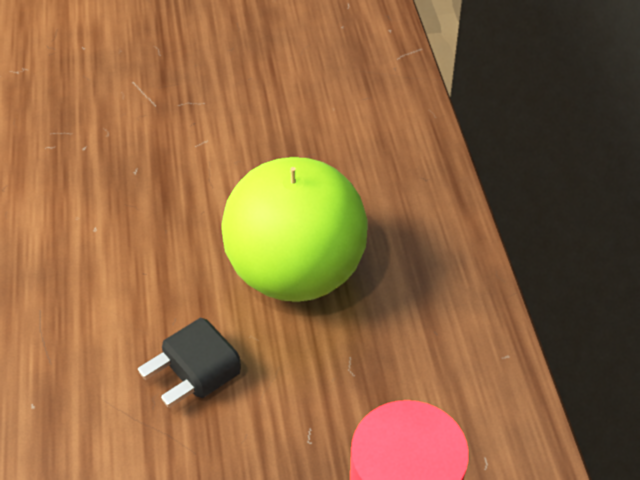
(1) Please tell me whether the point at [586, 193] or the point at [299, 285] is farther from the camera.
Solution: the point at [586, 193]
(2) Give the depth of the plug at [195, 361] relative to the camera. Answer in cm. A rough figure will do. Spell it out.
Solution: fifty-four centimetres
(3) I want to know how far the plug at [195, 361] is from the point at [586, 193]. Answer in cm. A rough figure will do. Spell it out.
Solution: eighty-eight centimetres
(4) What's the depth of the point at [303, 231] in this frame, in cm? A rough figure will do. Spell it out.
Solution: fifty-four centimetres
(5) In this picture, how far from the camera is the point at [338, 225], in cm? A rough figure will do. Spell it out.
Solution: fifty-five centimetres
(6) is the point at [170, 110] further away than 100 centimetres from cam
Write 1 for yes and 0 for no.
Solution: 0
